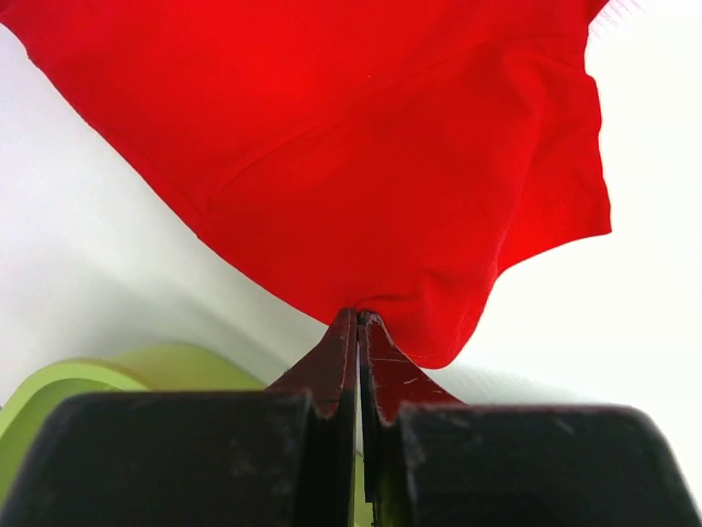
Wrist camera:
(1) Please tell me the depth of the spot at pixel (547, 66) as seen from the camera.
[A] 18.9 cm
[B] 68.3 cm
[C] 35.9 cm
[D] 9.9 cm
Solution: [A]
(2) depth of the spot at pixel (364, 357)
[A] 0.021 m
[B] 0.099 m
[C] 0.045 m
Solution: [B]
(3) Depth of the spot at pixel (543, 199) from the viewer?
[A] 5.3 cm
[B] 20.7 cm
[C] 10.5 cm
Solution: [B]
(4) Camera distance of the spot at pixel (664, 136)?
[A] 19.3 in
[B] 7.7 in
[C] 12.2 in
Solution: [B]
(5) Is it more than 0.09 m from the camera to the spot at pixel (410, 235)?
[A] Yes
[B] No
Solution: [A]
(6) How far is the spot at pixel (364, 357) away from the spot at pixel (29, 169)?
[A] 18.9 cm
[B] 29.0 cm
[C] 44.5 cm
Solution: [B]
